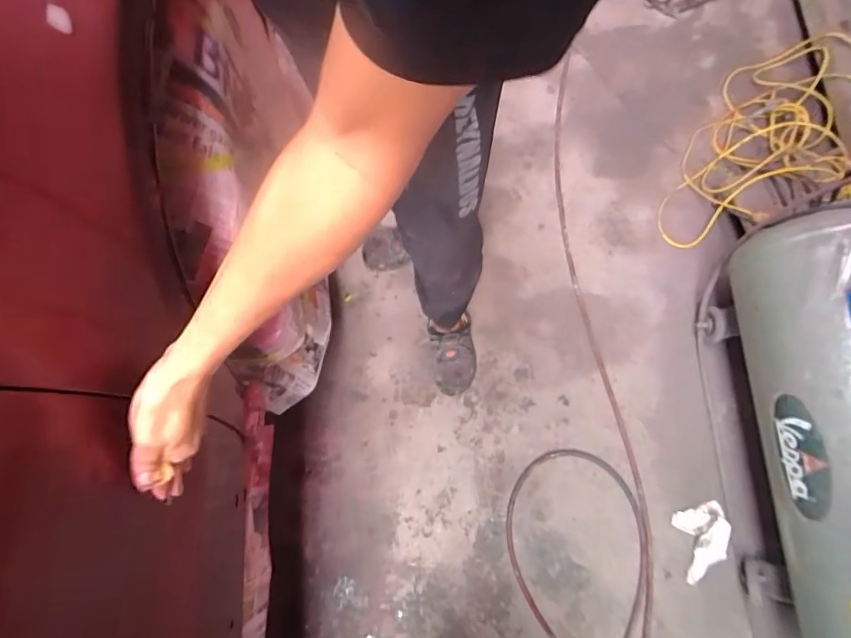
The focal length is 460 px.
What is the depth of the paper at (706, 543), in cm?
108.3
